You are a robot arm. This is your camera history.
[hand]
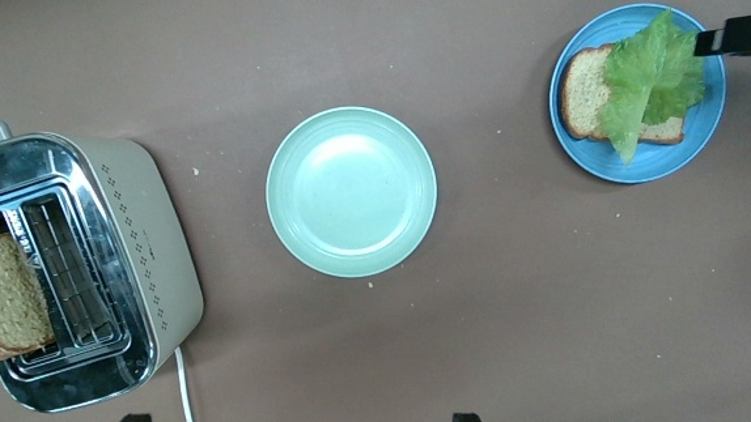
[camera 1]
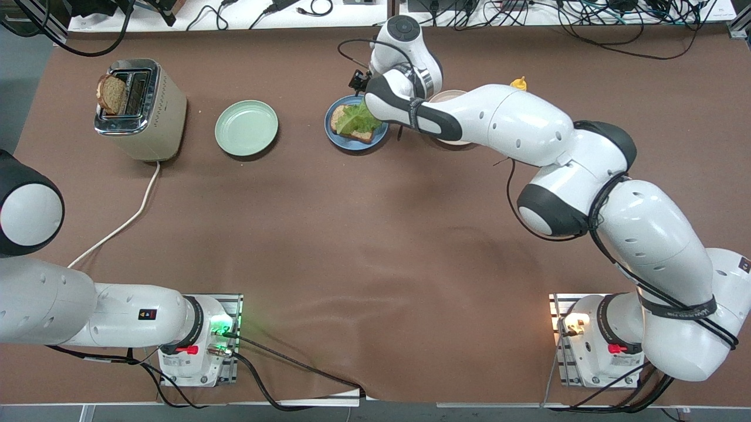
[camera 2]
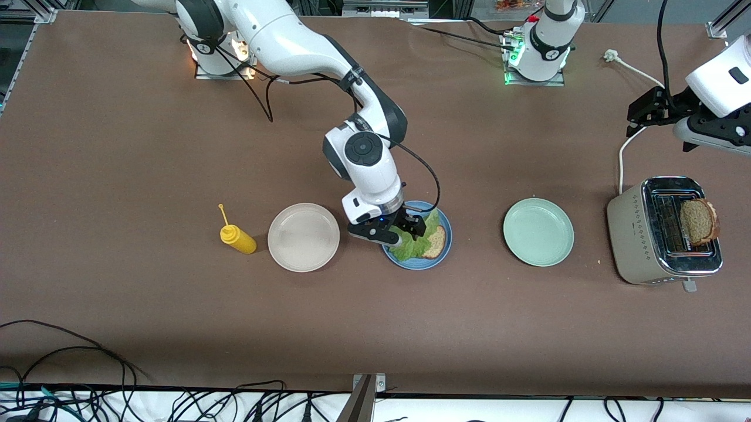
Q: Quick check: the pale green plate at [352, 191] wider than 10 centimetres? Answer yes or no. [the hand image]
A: Yes.
